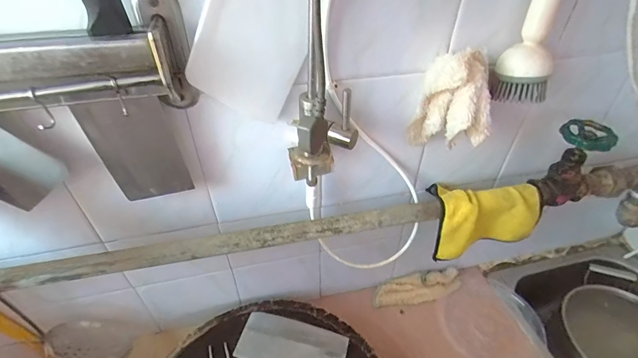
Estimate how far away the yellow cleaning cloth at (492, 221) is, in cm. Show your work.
Endpoints: (427, 191), (539, 191)
Real size ≈ 16.9 cm
Size in pixels = 539 - 427 = 112 px
Focal length ≈ 340 px
Distance = focal length × real size / size in pixels = 340 × 16.9 / 112 = 51.3 cm
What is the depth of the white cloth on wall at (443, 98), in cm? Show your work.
Endpoints: (450, 53), (450, 149)
Real size ≈ 11.0 cm
Size in pixels = 149 - 53 = 96 px
Distance = focal length × real size / size in pixels = 340 × 11.0 / 96 = 39.0 cm
